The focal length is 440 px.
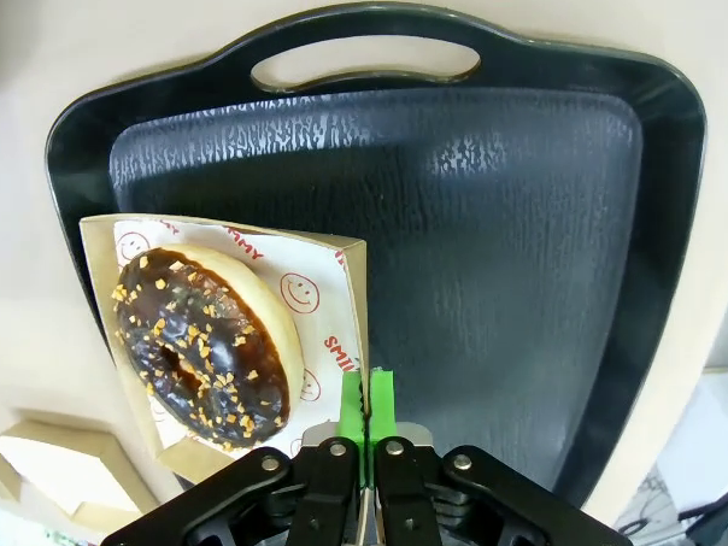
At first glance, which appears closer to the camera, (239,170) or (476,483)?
(476,483)

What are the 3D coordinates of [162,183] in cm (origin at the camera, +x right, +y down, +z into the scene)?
(-9.2, -4.1, 18.3)

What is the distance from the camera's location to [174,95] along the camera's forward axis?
15.3cm

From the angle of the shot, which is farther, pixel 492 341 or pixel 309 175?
pixel 492 341

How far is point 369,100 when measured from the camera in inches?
6.48

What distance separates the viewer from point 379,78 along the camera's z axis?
0.157m

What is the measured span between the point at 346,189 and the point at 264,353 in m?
0.080

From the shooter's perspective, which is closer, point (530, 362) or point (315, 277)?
point (315, 277)

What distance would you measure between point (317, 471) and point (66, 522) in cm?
54.0

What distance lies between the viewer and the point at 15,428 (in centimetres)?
27.1

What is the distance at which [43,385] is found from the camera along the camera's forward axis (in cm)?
25.9

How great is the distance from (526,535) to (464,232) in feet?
0.446

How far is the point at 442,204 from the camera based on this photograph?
0.603 ft

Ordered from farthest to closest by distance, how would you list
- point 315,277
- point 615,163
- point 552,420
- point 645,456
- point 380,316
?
point 645,456
point 552,420
point 380,316
point 615,163
point 315,277

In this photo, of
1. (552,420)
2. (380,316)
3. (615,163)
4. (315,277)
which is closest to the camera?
(315,277)

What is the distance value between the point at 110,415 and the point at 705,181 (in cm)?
40.1

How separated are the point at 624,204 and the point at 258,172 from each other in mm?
168

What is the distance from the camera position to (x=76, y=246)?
0.173 m

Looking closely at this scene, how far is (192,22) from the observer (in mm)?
151

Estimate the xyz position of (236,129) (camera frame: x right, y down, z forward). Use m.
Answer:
(-0.053, -0.060, 0.171)

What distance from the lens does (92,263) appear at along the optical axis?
0.535 feet

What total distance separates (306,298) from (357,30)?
91 mm

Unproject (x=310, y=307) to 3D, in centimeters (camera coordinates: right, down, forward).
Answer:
(-1.9, 1.2, 15.0)
